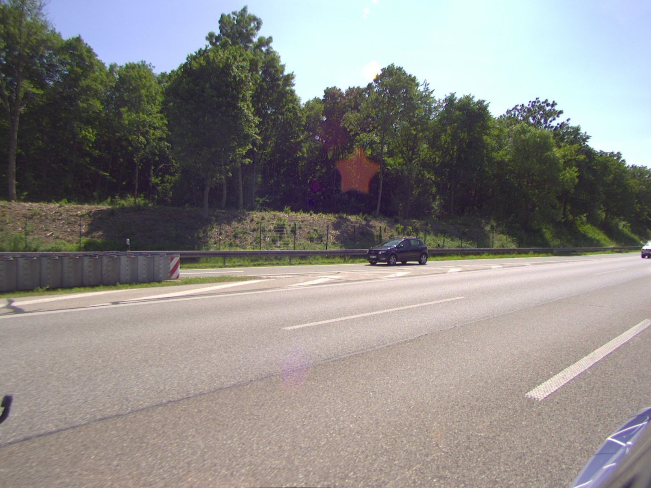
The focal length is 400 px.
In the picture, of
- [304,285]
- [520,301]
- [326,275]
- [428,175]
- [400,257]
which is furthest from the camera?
[428,175]

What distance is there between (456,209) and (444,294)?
1683 inches

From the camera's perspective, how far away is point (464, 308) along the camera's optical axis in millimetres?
8884

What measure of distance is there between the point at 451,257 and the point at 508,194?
34.0m

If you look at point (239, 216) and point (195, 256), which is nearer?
point (195, 256)

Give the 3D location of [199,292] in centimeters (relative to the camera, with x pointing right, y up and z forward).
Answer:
(-337, -125, 1058)

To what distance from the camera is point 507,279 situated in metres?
15.3

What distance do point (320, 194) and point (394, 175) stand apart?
32.8 ft

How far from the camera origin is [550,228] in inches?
2220

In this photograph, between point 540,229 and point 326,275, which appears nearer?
point 326,275

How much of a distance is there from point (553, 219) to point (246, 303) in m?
61.2

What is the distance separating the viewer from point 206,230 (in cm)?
2666

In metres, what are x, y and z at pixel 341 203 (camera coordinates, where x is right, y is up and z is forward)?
(2.18, 5.44, 56.51)

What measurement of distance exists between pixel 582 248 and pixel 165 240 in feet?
146

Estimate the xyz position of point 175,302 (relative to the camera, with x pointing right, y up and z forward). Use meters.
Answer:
(-3.35, -1.26, 8.82)

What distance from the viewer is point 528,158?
170ft

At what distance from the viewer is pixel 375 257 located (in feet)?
77.1

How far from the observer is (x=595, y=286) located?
1357cm

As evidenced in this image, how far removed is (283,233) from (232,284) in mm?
16877

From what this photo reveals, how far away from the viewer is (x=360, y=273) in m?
17.0

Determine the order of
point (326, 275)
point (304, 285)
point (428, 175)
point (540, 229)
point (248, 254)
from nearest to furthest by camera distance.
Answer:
point (304, 285)
point (326, 275)
point (248, 254)
point (540, 229)
point (428, 175)

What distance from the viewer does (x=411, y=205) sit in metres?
60.1

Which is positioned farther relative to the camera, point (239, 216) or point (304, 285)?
point (239, 216)
